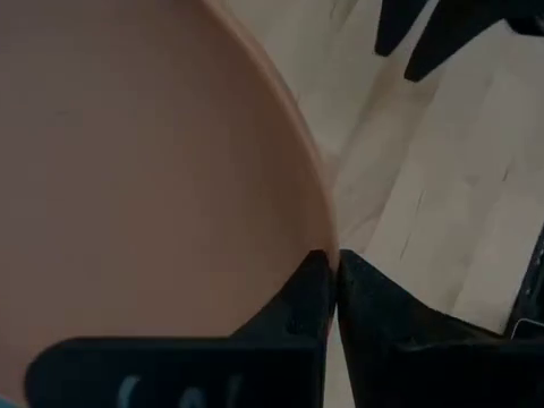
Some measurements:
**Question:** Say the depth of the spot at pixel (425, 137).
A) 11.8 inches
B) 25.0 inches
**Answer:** A

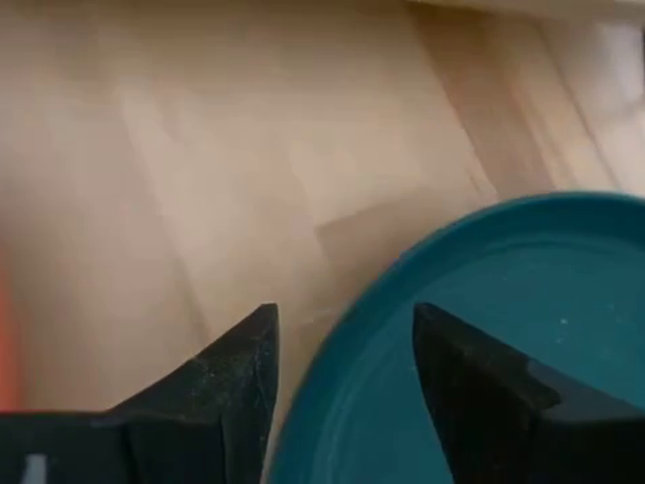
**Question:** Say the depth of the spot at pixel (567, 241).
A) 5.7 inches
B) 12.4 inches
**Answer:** A

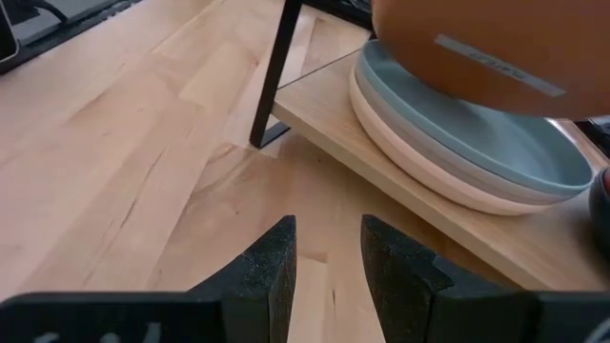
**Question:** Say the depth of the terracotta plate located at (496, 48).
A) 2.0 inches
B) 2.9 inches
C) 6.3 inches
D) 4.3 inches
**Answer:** C

